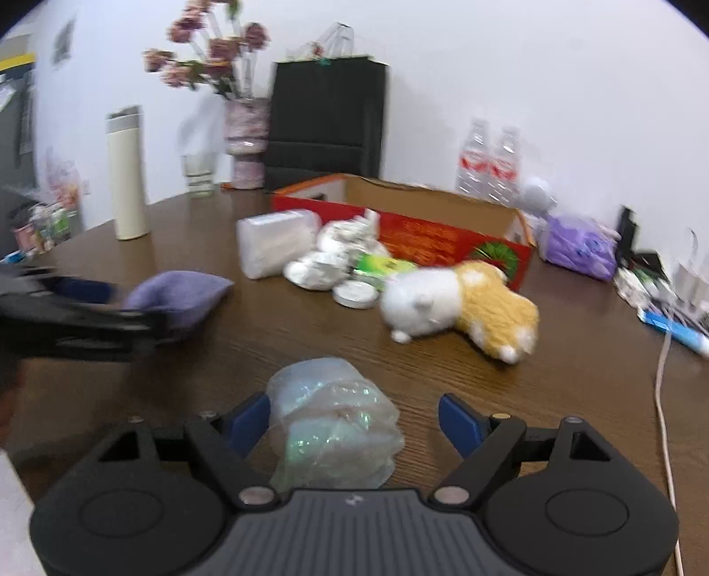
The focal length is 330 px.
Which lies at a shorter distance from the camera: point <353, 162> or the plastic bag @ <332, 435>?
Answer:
The plastic bag @ <332, 435>
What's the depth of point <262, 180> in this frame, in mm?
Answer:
Around 786 millimetres
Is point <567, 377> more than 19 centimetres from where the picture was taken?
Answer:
Yep
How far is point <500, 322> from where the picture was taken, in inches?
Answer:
Around 9.4 inches
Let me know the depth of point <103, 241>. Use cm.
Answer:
Around 46.7 centimetres
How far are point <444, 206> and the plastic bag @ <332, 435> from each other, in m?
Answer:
Around 0.511 metres
